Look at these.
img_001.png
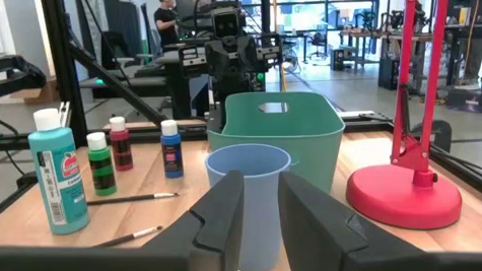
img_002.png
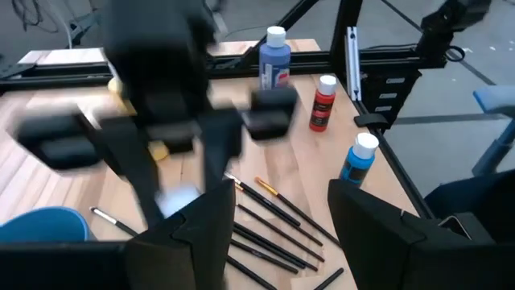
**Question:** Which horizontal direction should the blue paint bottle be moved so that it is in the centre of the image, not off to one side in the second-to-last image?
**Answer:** right

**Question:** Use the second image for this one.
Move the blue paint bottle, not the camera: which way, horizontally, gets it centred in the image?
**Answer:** left

